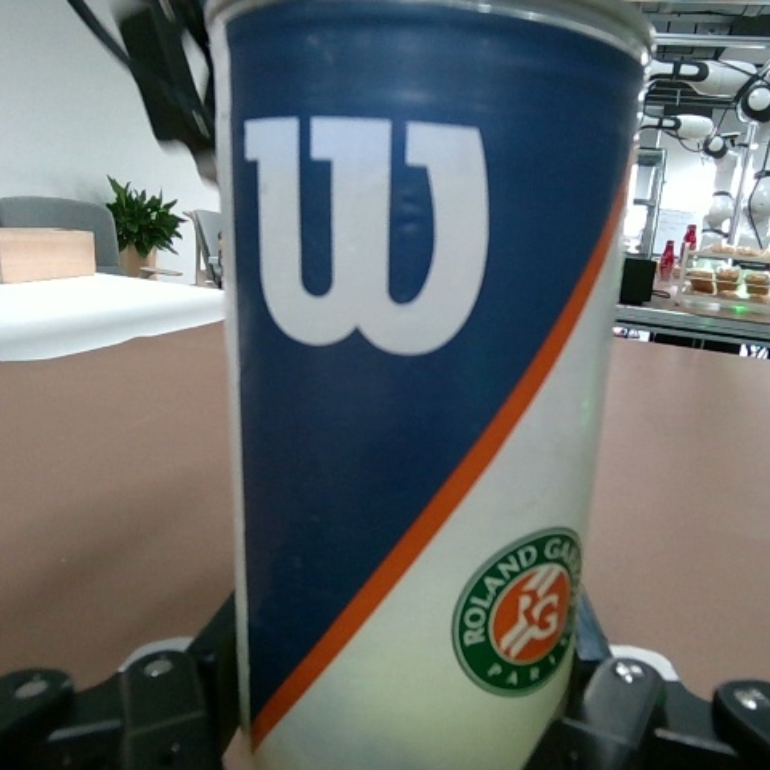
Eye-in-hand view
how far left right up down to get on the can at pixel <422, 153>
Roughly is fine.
1 centimeter right, 10 centimeters up
